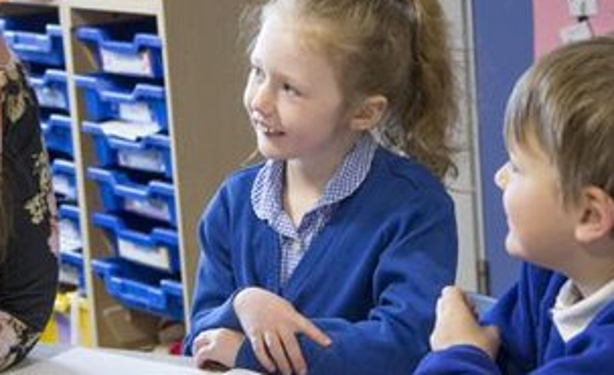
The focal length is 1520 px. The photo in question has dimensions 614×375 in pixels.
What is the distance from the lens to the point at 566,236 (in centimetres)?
120

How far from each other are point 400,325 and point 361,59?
345 millimetres

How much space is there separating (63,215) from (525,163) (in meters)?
2.28

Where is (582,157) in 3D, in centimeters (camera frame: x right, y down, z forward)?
(21, -2, 118)

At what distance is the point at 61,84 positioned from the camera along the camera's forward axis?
3.23 metres

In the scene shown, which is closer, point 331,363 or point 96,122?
point 331,363

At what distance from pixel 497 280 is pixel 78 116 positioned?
3.06 feet

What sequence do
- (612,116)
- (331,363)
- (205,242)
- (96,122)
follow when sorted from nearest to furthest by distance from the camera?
(612,116) → (331,363) → (205,242) → (96,122)

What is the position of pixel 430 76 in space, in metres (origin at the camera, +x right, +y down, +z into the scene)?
(0.15, -0.13, 1.80)

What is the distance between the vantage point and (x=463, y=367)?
1.23 meters

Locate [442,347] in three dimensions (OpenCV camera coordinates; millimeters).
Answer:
(115, 135, 1293)

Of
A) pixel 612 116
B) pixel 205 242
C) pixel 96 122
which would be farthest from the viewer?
pixel 96 122

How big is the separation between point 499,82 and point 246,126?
0.50 metres

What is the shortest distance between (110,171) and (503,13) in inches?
34.5

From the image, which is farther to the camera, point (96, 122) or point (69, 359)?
point (96, 122)

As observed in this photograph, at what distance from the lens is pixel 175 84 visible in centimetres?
288

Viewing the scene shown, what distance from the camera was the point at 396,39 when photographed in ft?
5.79

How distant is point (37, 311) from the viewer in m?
1.62

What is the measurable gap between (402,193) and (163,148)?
1360 mm

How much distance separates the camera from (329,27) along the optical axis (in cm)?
171

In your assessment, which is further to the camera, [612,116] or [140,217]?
[140,217]

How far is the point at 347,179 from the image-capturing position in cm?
168

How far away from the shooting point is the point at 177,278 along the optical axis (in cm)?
312
